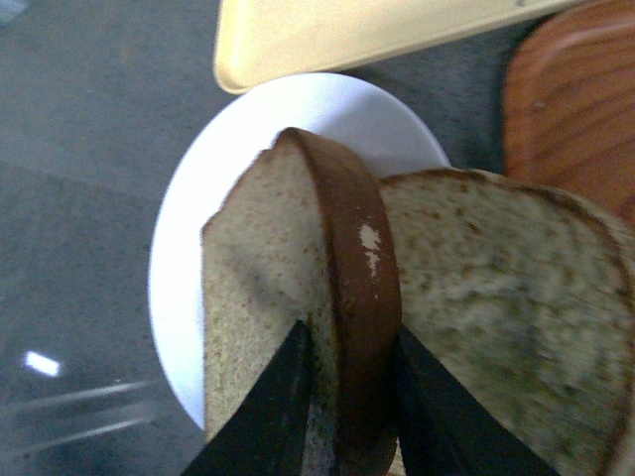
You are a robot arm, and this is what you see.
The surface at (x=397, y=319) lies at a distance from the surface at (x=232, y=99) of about 24.3 centimetres.
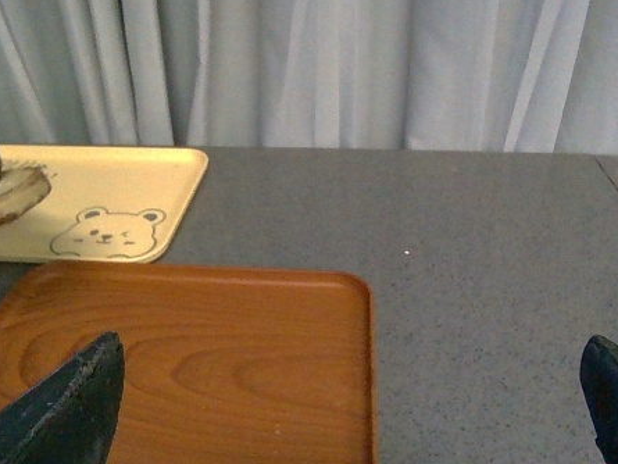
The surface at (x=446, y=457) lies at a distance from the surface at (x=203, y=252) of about 29.0 centimetres.
